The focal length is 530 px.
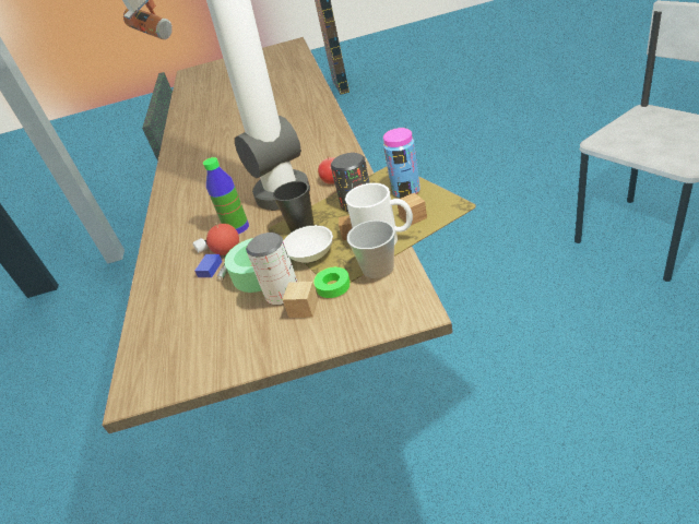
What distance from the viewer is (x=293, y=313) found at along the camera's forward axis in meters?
0.928

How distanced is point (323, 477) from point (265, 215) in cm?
90.3

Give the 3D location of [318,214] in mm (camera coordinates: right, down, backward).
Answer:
(-69, -105, -1177)

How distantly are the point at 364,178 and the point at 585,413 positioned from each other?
1.099m

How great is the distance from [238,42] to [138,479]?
1483 mm

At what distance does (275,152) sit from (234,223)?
7.07 inches

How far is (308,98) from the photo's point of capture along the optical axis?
5.724ft

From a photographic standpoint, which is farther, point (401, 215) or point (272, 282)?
point (401, 215)

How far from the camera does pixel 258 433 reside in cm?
183.9

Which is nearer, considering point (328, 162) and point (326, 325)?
point (326, 325)

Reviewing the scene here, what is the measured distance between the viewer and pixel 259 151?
1.139 meters

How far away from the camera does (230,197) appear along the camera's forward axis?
1.134 m

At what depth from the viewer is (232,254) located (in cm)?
103.9

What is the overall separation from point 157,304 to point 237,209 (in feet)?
0.864

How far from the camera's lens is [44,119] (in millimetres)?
2447

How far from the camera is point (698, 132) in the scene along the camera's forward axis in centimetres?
191.1

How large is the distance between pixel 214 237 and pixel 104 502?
119.4 cm

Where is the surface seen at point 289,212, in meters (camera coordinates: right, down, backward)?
(-0.121, -0.101, -1.084)

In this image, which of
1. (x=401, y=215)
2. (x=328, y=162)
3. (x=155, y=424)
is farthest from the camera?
(x=155, y=424)

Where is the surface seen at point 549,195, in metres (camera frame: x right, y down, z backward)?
(0.970, -0.320, -2.574)

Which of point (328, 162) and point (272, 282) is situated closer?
point (272, 282)

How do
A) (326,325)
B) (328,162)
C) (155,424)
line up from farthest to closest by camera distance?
1. (155,424)
2. (328,162)
3. (326,325)

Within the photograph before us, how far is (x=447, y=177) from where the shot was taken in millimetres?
2894
